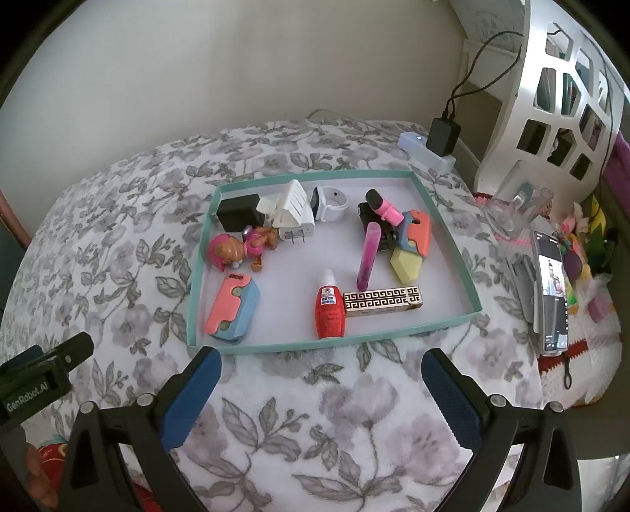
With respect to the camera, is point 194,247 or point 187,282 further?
point 194,247

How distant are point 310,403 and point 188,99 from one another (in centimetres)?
68.6

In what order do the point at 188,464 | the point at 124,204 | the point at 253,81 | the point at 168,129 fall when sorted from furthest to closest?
1. the point at 168,129
2. the point at 253,81
3. the point at 124,204
4. the point at 188,464

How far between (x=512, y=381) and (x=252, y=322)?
29.9 cm

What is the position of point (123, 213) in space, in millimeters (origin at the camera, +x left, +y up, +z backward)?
(382, 126, -348)

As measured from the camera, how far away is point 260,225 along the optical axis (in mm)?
283

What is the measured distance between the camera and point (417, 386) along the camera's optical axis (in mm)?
200

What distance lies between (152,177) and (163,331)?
371mm

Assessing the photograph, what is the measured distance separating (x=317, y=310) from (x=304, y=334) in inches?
1.09

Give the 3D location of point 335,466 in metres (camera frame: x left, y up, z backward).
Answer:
(-0.015, -0.165, -0.164)

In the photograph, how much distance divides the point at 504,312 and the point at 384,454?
21.7cm

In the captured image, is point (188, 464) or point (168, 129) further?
point (168, 129)

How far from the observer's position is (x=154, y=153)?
465 mm

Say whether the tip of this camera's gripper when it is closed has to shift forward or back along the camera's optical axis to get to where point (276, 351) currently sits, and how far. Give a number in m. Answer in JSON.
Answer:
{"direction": "forward", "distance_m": 0.085}

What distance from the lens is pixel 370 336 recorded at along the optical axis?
21.2cm

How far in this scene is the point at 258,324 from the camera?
0.772 feet

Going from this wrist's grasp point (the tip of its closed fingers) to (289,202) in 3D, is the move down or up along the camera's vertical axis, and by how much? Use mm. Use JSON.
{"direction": "up", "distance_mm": 115}

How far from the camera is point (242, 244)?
0.839 feet

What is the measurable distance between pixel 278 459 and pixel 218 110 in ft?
2.25

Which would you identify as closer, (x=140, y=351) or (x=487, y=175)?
(x=140, y=351)

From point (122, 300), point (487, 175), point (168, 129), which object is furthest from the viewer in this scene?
point (168, 129)

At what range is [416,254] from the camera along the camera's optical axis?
256 mm

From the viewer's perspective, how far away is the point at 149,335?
0.23 metres

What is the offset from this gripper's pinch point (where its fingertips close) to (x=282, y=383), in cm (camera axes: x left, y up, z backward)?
(3.4, -6.0, -7.7)

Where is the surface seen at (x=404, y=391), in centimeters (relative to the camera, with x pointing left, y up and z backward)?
(-7.9, -10.6, -19.9)

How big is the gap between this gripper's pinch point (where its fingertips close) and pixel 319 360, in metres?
0.10

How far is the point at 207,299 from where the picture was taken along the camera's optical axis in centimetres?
24.8
